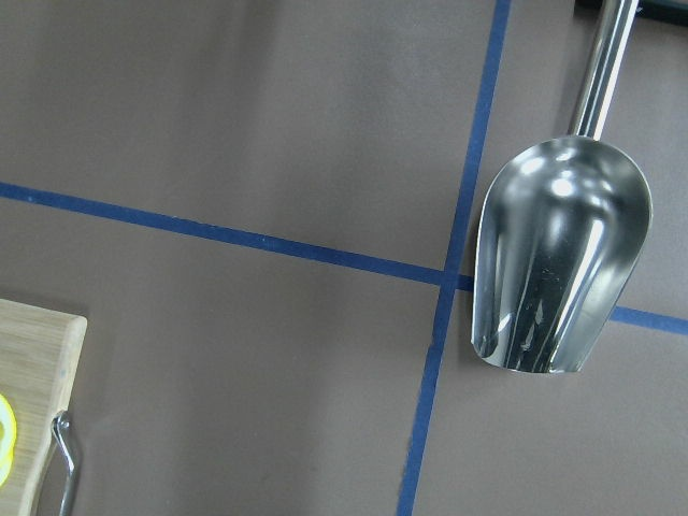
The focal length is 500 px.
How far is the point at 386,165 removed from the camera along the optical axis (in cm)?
33.4

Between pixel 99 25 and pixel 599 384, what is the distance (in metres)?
0.416

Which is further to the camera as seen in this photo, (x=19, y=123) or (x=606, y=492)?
(x=19, y=123)

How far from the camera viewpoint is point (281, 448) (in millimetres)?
326

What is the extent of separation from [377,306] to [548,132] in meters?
0.164

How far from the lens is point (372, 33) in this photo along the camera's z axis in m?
0.339

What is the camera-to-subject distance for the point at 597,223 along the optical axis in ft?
0.955

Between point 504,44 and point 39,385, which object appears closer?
point 39,385

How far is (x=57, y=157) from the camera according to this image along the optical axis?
340 millimetres

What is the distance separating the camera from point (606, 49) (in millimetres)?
313

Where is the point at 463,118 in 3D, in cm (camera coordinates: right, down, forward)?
(8.0, -9.3, 33.4)

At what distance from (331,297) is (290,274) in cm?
3.1

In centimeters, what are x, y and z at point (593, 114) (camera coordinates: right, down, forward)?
(15.7, -8.9, 31.3)

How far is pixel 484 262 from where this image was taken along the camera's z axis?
0.309 metres

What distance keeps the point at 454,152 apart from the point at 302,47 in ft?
0.412

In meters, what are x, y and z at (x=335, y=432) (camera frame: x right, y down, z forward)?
(-0.006, 0.115, 0.325)

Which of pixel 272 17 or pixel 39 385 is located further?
pixel 272 17

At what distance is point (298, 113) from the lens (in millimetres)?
337

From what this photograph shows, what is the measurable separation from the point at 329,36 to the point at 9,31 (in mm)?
225

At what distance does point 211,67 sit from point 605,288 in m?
0.292

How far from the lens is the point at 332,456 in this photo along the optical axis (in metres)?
0.325
